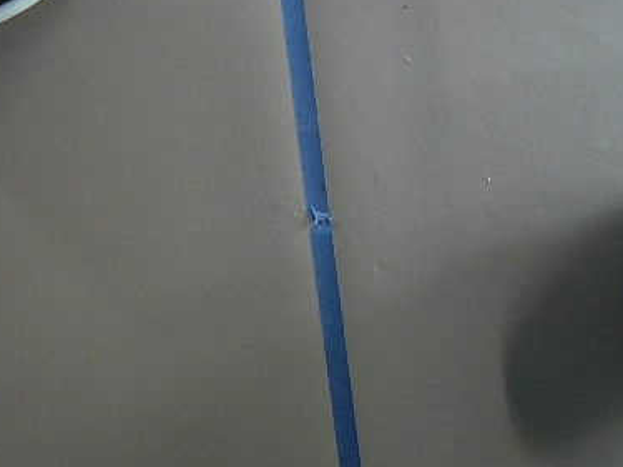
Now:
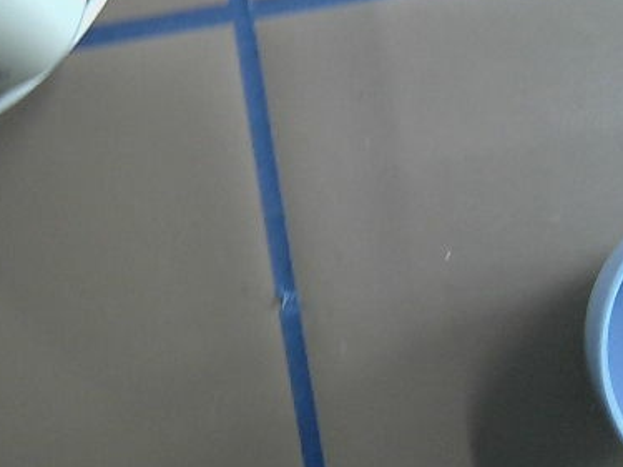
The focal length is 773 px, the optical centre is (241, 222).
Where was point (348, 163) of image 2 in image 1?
[388, 79]
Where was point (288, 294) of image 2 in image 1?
[320, 213]
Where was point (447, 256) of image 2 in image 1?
[488, 180]
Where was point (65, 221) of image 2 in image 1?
[89, 131]
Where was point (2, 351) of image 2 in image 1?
[19, 265]
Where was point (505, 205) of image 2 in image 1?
[552, 128]
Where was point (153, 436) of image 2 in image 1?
[174, 358]
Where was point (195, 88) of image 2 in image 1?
out of view
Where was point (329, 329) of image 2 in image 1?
[362, 253]
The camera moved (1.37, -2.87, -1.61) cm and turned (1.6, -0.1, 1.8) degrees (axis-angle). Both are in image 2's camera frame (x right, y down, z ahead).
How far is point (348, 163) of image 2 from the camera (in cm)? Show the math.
Match in image 1: (388, 79)
Lens distortion: small
With the camera's turn undone = (388, 79) rotated by (-1.6, 0.1, -1.8) degrees = (384, 97)
Disparity in y = 97 - 163 = -66 px
Pixels from centre = 97 - 222 = -125 px
Depth = (focal length · move down - pixels from centre · move ahead) / disparity = (773 · (-2.87) - (-125) · (-1.61)) / (-66) = (-2218.51 - 201.25) / (-66) = -2419.76 / (-66) = 36.7 cm
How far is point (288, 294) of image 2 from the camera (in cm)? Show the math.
Match in image 1: (320, 213)
Lens distortion: small
With the camera's turn undone = (320, 213) rotated by (-1.6, 0.1, -1.8) degrees = (321, 232)
Disparity in y = 232 - 294 = -62 px
Pixels from centre = 232 - 222 = 10 px
Depth = (focal length · move down - pixels from centre · move ahead) / disparity = (773 · (-2.87) - 10 · (-1.61)) / (-62) = (-2218.51 - (-16.1)) / (-62) = -2202.41 / (-62) = 35.5 cm
